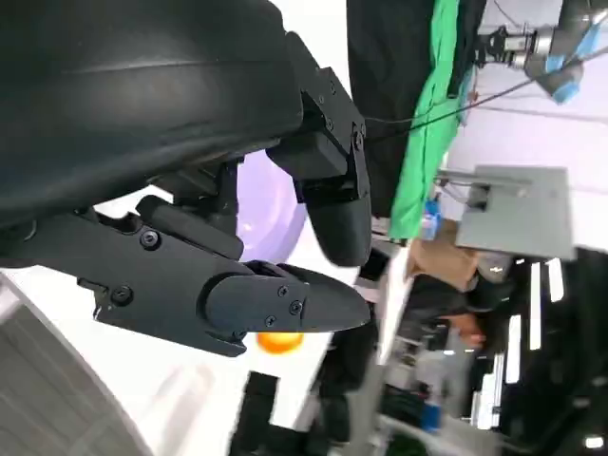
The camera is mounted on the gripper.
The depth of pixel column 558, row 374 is 402 centimeters.
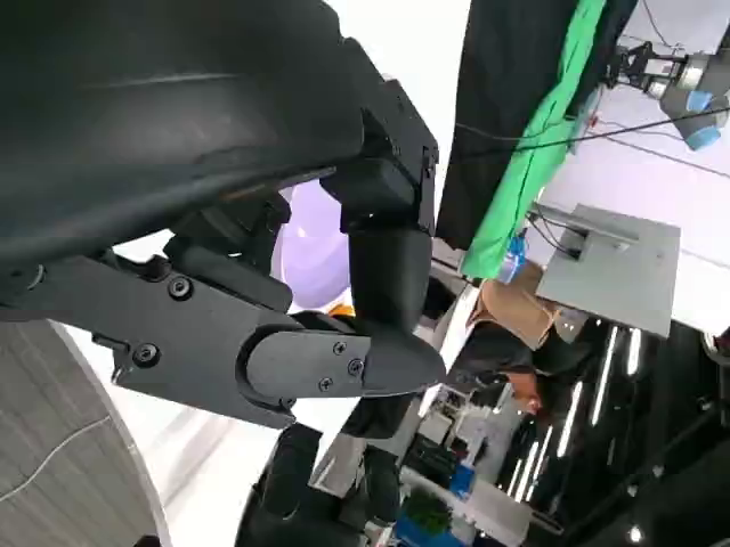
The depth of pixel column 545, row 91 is 75 centimeters.
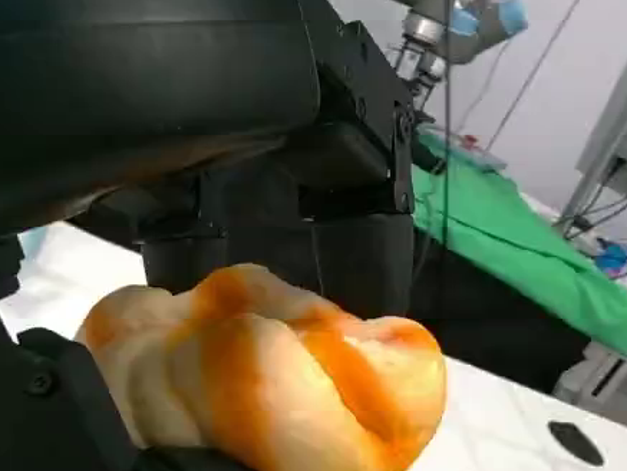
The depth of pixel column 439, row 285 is 74 centimeters.
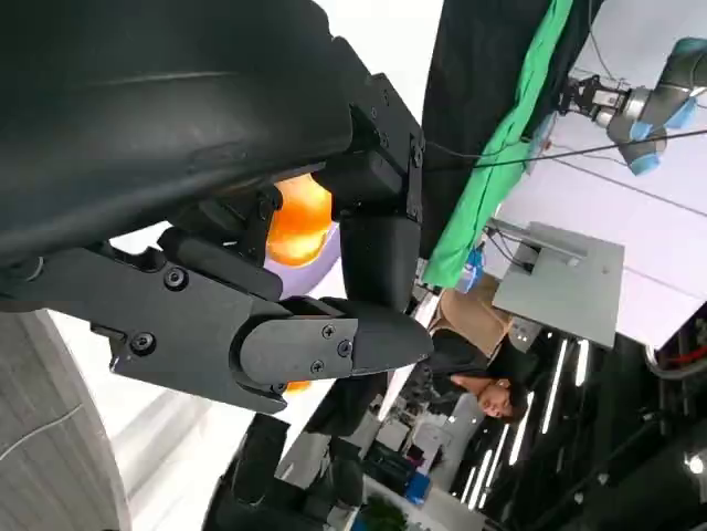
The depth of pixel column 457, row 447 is 528 centimeters.
